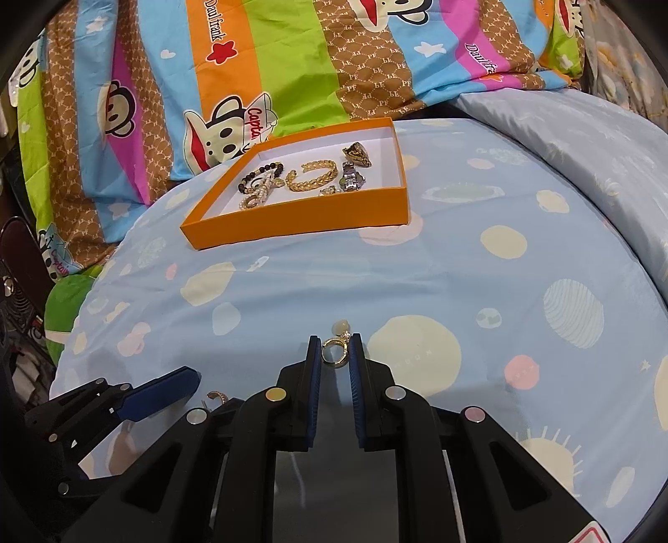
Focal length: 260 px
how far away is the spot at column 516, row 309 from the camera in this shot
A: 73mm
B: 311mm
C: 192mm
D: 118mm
D
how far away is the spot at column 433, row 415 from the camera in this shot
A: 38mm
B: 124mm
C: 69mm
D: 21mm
C
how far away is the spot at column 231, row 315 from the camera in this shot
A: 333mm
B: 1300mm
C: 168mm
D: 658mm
C
